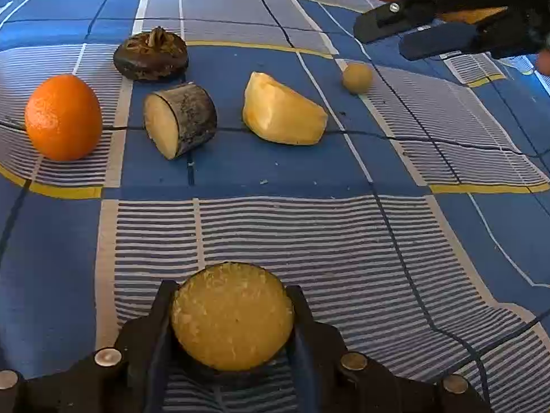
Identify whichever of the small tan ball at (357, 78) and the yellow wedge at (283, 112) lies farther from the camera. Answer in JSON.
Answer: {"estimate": "small tan ball"}
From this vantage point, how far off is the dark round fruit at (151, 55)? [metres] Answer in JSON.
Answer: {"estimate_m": 0.198}
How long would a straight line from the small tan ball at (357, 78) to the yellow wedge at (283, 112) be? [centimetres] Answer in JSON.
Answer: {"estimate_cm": 10.1}
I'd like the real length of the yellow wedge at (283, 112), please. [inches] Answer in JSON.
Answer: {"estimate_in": 1.9}
